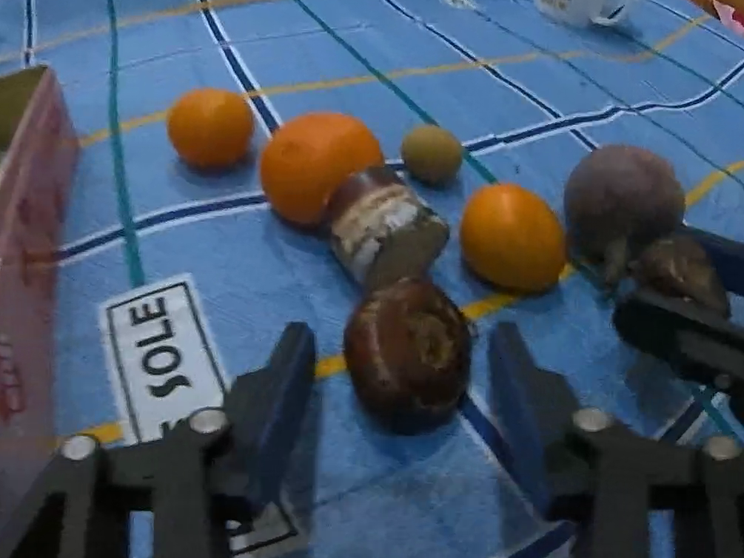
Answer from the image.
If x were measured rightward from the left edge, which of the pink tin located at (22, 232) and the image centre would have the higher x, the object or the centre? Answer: the centre
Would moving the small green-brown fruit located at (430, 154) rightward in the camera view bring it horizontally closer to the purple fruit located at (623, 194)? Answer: yes
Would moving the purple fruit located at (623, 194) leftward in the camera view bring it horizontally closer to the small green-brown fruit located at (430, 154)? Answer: yes
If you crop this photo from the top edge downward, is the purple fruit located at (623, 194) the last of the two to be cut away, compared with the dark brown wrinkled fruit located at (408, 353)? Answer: no
